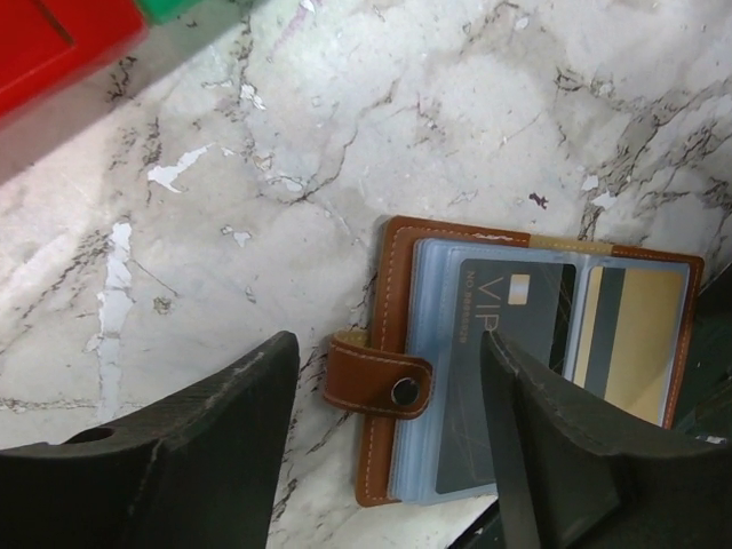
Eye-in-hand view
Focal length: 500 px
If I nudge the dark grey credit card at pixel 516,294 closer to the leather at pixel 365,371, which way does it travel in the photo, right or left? left
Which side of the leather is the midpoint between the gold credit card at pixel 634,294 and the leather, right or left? right
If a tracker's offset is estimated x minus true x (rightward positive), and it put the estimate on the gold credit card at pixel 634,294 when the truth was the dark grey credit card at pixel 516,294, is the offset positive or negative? positive
